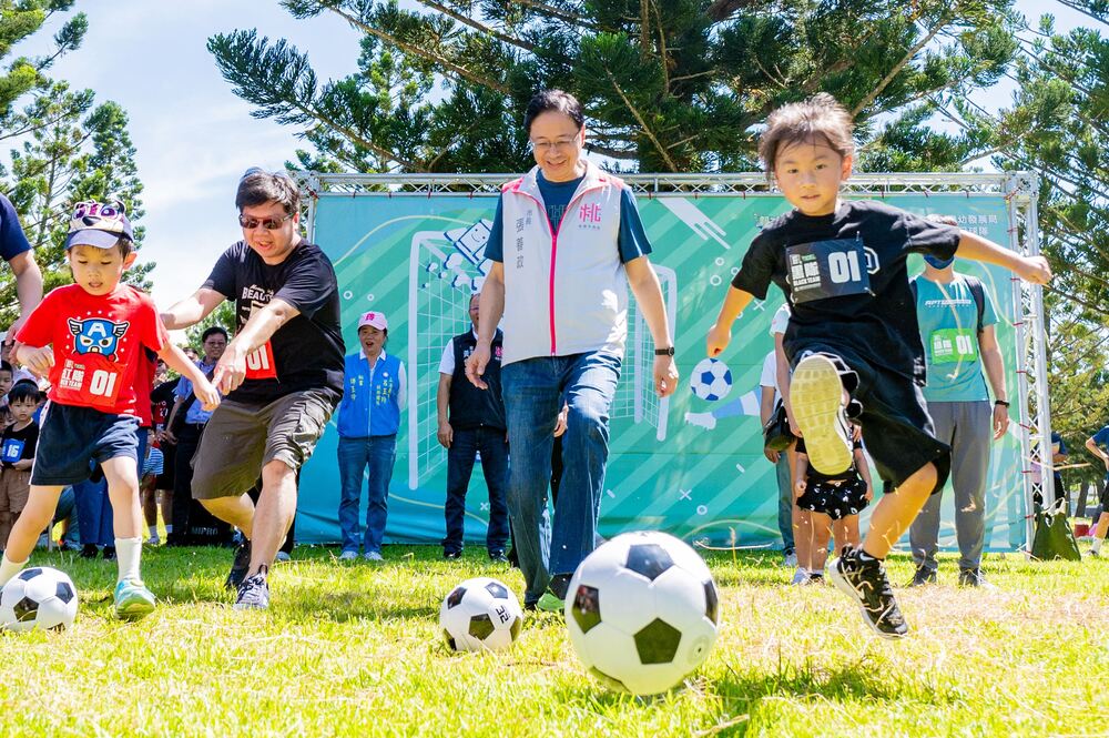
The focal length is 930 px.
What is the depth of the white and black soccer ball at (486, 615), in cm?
307.8
